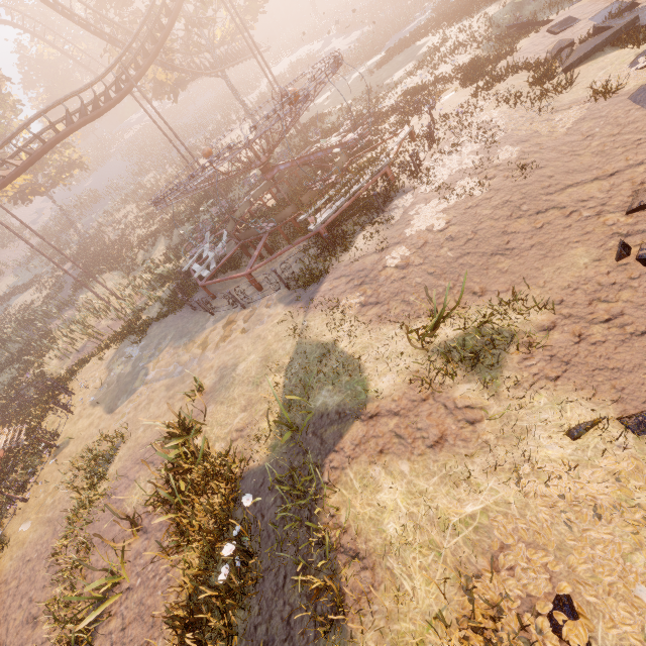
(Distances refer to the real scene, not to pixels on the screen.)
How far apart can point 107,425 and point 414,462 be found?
1125 centimetres

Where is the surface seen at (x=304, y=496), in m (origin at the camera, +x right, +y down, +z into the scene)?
(-0.31, 2.89, 5.39)

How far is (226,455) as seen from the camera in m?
6.77

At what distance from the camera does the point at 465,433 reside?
4793 millimetres

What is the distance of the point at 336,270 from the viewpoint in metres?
9.59

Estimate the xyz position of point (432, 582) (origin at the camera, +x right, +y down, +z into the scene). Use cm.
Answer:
(118, 281, 349)

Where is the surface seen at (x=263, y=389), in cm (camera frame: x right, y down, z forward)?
(-143, 161, 785)

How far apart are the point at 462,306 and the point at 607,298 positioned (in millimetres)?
2197

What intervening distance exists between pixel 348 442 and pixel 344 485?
69 cm

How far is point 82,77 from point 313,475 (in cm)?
8249

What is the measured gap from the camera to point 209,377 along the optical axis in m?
9.69

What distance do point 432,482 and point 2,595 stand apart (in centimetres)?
1121

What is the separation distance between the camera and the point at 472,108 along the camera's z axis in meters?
12.0

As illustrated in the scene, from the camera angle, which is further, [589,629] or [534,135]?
[534,135]

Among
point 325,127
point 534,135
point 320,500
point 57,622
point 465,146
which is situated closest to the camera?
point 320,500

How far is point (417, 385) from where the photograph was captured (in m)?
5.84

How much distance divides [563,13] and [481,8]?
715cm

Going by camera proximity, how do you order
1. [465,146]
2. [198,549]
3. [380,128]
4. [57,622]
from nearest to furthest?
[198,549]
[57,622]
[465,146]
[380,128]

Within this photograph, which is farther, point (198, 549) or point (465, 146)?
point (465, 146)

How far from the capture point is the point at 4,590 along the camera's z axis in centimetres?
818

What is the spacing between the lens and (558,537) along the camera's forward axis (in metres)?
3.42

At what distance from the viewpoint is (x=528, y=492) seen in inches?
149

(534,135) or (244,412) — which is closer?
(244,412)
